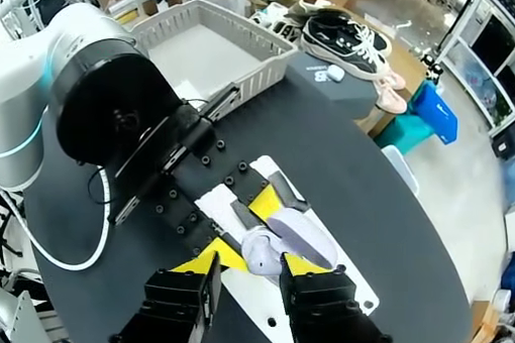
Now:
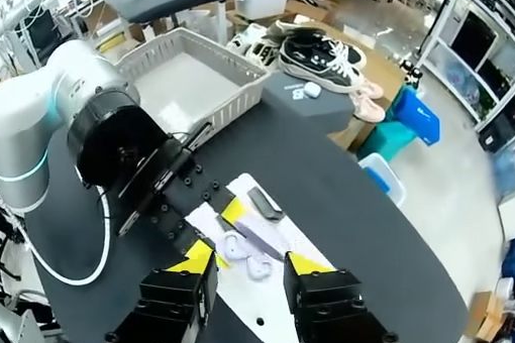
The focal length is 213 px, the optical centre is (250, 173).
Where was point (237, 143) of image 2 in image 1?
[257, 122]
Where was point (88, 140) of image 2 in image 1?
[70, 98]
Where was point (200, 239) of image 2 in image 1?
[218, 236]
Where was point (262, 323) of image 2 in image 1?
[273, 324]
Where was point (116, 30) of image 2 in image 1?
[129, 7]
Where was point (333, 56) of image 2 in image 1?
[359, 41]
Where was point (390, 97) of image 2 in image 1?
[411, 90]
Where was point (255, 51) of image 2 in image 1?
[276, 30]
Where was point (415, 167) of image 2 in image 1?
[430, 164]
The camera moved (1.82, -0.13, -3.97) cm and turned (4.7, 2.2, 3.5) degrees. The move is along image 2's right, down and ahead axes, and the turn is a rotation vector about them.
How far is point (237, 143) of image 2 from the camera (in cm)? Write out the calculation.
Same point in image 1: (257, 122)
Lens distortion: small
With the camera's turn undone = (257, 122) rotated by (-4.7, -2.2, -3.5) degrees = (246, 140)
Shift in x = 246 - 237 = 9 px, too small to triangulate
Depth ~ 39.8 cm
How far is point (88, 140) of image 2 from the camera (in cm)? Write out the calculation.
Same point in image 1: (70, 98)
Lens distortion: too large to triangulate
Depth ~ 10.2 cm
